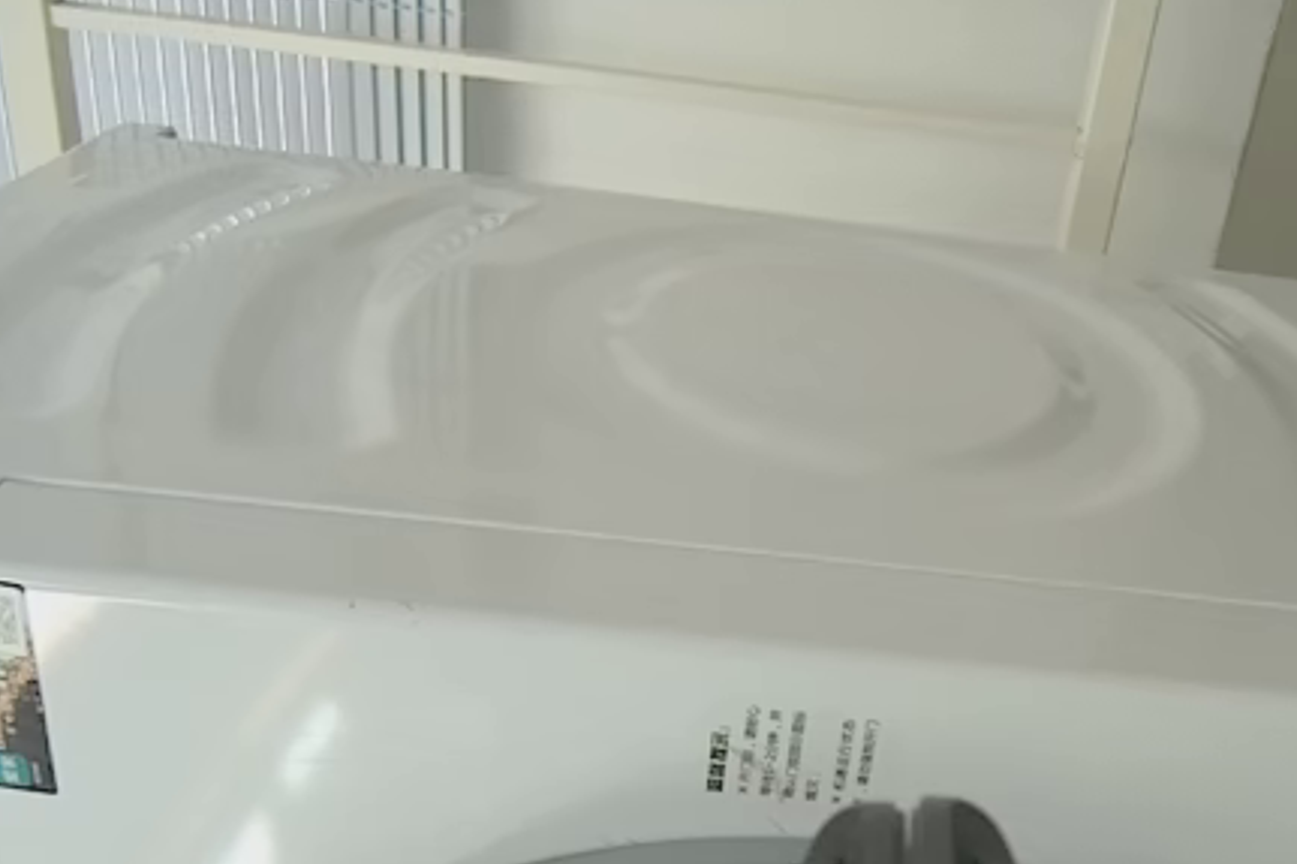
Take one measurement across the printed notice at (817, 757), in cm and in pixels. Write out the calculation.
True size ≈ 4.8 cm
Endpoints: (705, 748), (879, 763)
Apparent size = √((879 − 705)² + (763 − 748)²) = 175 px
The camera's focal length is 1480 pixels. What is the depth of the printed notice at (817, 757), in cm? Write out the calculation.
Distance from the camera = focal length × true size / apparent size = 1480 × 4.8 / 175 = 40.6 cm
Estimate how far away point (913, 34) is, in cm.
118.2
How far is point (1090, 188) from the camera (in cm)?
116.8
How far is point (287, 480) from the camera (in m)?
0.438
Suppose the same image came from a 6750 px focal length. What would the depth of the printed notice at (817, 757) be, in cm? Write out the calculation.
Distance from the camera = focal length × true size / apparent size = 6750 × 4.8 / 175 = 185.1 cm
